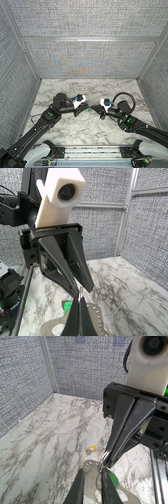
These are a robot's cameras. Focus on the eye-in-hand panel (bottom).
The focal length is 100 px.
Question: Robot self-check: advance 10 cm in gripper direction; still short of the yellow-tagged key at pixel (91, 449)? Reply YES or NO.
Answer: YES.

